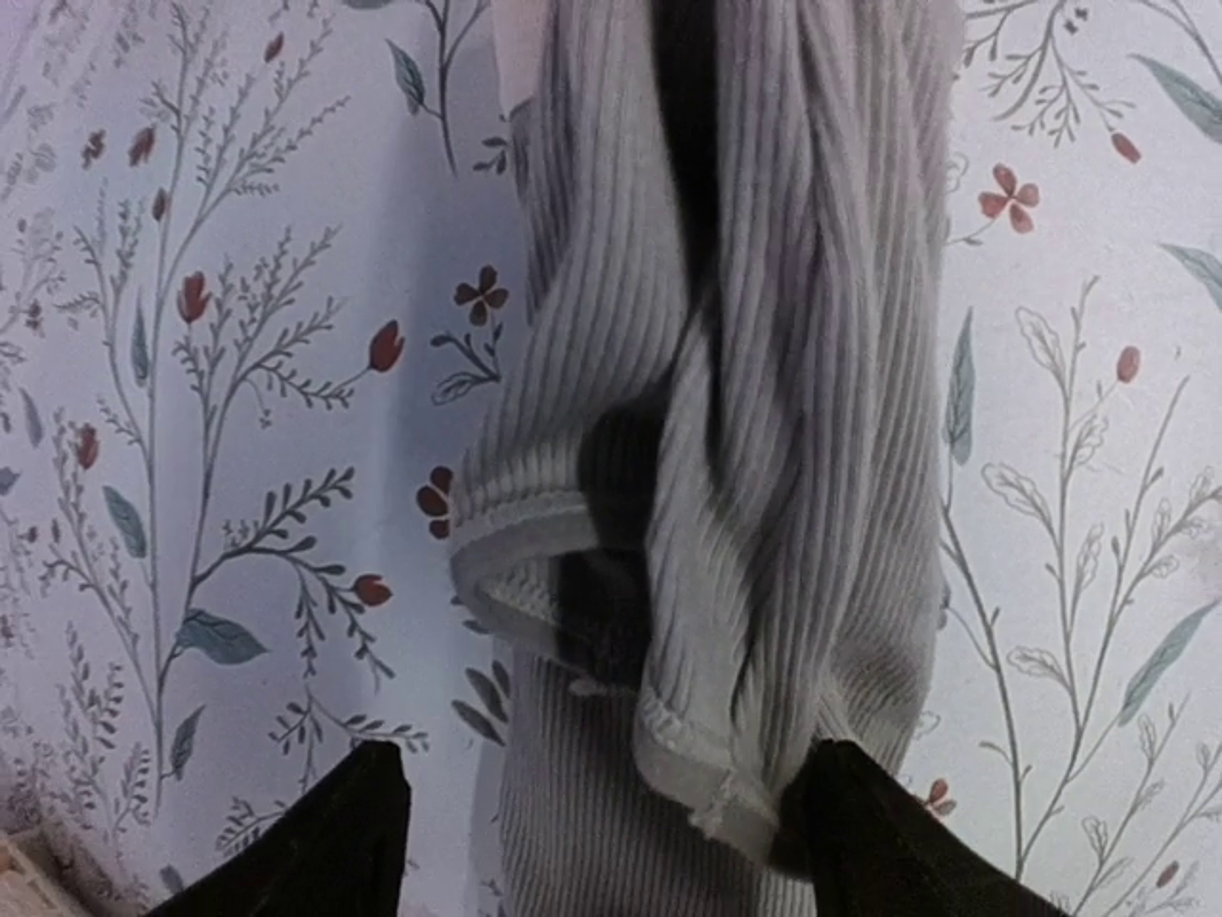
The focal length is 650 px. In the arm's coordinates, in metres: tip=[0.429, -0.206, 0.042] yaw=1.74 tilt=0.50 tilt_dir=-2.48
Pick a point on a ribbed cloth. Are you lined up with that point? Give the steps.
Ribbed cloth: at (697, 491)
Spot straight below the gripper: (638, 723)
Offset right in the image ≈ 0.014 m
Offset up in the image ≈ 0.046 m
Image right, in the arm's axes = (cos(yaw), sin(yaw)) = (cos(1.74), sin(1.74)) = (-0.168, 0.986)
Image up, in the arm's axes = (-sin(yaw), cos(yaw)) = (-0.986, -0.168)
Move = offset right × image right + offset up × image up = 0.014 × (-0.168, 0.986) + 0.046 × (-0.986, -0.168) = (-0.048, 0.006) m
Target = tip + move = (0.429, -0.206) + (-0.048, 0.006) = (0.381, -0.200) m
Distance to move = √((-0.048)² + 0.006²) = 0.048 m
Lined up (within 0.02 m)? 0.048 ≥ 0.02, so no
